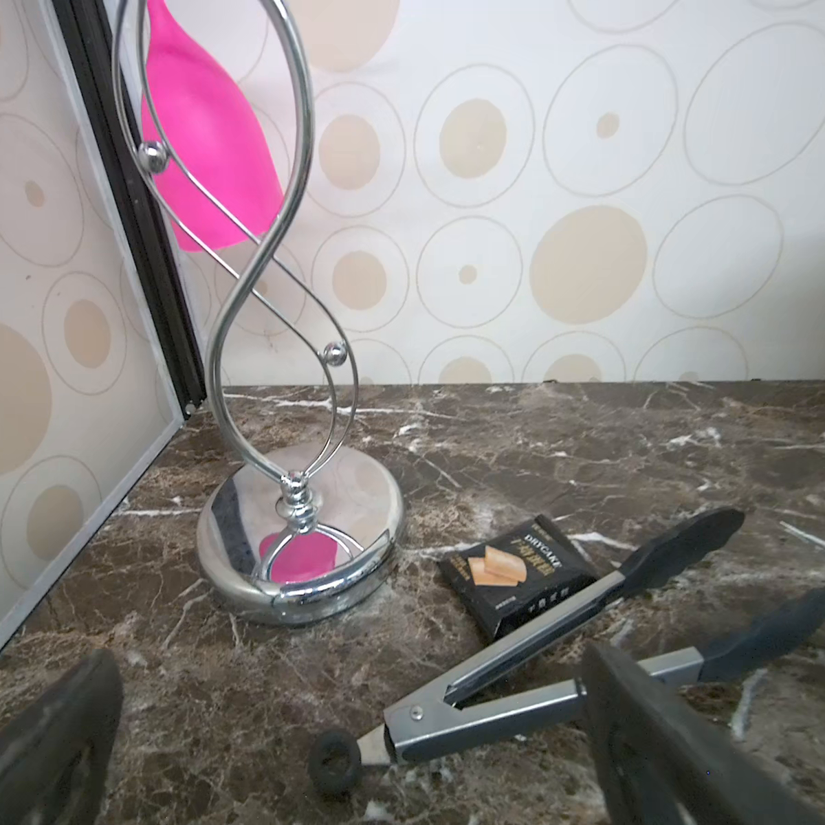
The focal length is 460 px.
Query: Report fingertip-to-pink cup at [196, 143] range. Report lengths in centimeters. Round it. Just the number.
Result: 29
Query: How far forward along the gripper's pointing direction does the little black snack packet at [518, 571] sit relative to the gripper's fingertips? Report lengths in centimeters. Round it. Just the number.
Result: 13
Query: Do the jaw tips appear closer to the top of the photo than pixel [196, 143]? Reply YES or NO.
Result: NO
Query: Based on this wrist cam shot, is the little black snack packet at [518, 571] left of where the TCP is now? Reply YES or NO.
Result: NO
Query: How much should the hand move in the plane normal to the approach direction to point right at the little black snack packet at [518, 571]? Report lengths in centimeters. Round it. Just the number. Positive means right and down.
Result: 10, 11
